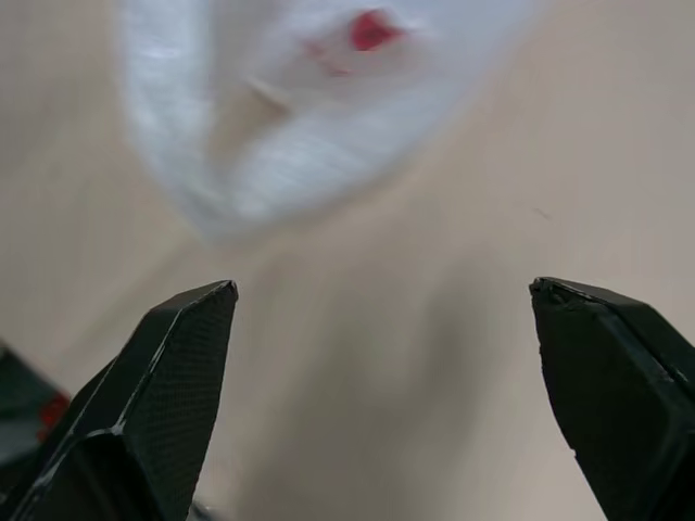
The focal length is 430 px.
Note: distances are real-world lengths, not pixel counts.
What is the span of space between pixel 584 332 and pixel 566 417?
1.9 cm

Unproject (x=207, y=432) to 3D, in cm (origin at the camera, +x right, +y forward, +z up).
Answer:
(-2.5, 8.1, -3.3)

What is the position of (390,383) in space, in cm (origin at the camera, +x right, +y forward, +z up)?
(1.8, 15.5, -4.5)

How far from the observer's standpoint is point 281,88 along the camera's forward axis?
206mm

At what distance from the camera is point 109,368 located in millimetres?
63

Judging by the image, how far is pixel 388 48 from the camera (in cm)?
22.9

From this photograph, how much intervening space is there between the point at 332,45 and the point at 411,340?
0.528 feet

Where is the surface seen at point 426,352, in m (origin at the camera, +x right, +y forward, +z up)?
(0.032, 0.161, -0.034)

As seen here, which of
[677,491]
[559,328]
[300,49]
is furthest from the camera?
[300,49]

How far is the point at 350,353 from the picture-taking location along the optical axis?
158 millimetres

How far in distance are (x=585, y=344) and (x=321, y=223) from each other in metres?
0.121

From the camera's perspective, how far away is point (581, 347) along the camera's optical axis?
0.077 m

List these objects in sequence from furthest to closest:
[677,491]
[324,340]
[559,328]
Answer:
[324,340] → [559,328] → [677,491]

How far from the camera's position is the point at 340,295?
0.554ft

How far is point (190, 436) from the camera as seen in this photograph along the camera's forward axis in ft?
0.239

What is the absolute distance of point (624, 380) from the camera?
0.065m

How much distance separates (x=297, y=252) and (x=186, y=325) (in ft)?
0.333

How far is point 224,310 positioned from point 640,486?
0.267ft

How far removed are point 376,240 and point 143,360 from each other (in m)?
0.129

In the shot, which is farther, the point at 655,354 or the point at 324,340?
the point at 324,340

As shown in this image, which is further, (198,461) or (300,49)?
(300,49)

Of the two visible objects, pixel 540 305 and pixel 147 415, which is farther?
pixel 540 305

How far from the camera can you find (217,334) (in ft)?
0.297
